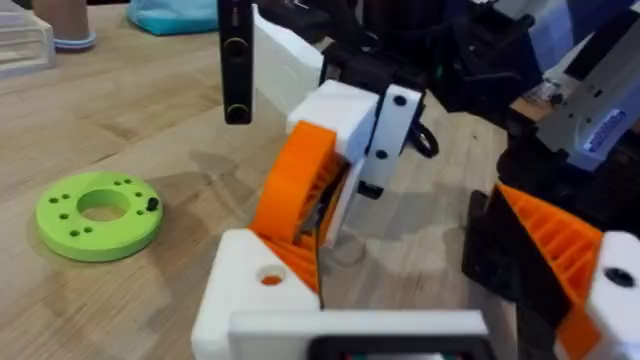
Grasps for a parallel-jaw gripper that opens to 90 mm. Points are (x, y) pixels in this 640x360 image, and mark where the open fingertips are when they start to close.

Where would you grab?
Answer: [[108, 217], [174, 214]]

